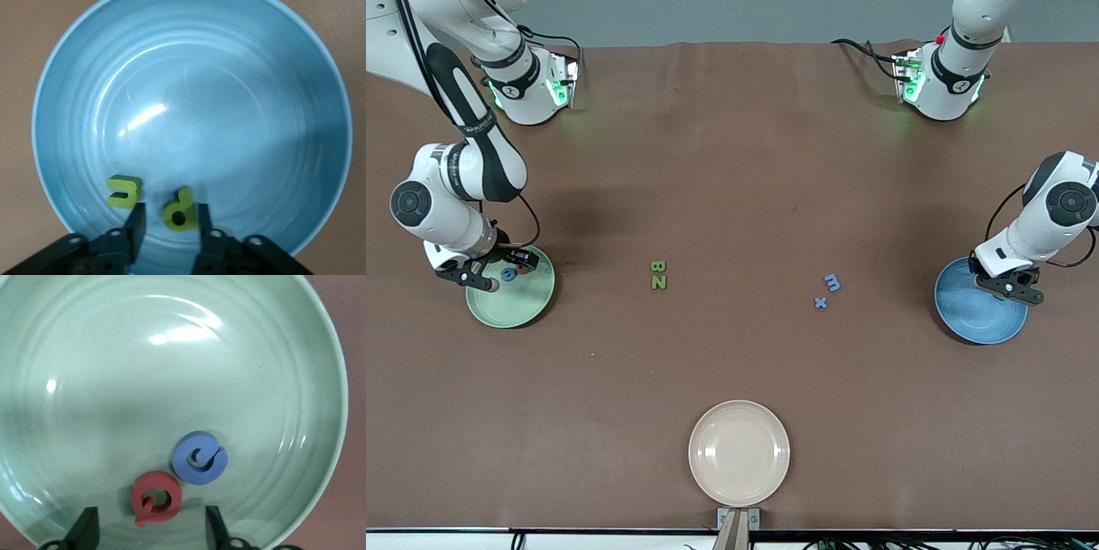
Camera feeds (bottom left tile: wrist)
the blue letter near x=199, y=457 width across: 3 centimetres
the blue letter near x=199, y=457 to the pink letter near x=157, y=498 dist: 4 centimetres
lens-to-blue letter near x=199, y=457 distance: 15 centimetres
